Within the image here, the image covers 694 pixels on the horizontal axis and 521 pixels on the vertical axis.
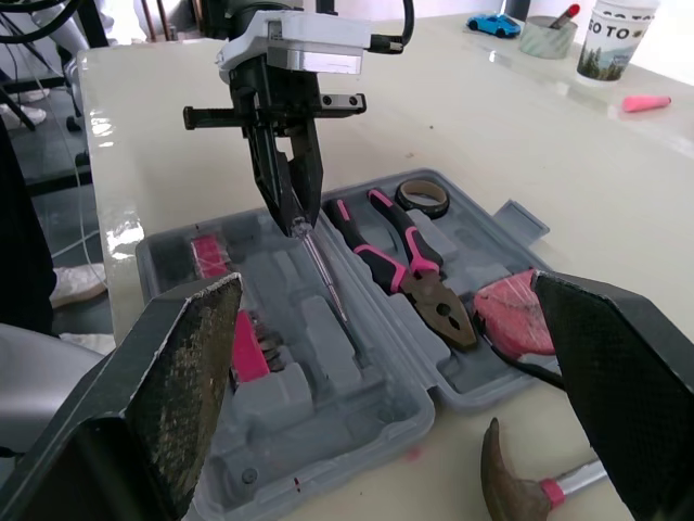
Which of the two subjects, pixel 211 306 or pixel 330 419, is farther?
pixel 330 419

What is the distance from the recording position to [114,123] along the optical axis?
47.1cm

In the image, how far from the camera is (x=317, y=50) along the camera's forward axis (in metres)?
0.196

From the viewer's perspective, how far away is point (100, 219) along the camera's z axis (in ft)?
1.144

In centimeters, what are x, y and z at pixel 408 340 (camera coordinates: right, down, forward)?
(3.4, 4.4, 23.9)

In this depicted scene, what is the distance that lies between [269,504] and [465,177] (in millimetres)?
329

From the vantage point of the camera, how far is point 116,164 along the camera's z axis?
41.0 cm

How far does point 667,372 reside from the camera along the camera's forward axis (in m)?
0.060

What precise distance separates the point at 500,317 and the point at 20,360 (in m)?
0.388

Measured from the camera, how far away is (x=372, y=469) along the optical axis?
19.8 centimetres

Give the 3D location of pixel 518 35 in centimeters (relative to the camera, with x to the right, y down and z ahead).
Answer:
(30.0, -39.7, 73.2)

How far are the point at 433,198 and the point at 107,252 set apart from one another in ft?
0.854

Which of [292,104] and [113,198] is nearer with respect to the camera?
[292,104]

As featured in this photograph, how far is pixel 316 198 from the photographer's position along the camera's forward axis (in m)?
0.273

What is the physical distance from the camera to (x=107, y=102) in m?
0.510

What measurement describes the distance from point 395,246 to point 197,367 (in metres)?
0.246

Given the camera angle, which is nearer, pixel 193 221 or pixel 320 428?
pixel 320 428

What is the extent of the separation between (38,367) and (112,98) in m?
0.333

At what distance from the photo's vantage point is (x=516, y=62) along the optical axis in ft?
2.152

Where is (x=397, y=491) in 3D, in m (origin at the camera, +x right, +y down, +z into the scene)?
(0.023, 0.108, 0.197)

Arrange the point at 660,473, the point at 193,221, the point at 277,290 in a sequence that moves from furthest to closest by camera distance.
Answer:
the point at 193,221
the point at 277,290
the point at 660,473

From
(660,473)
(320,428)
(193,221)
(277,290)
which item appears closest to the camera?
(660,473)

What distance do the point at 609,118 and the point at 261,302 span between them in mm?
521
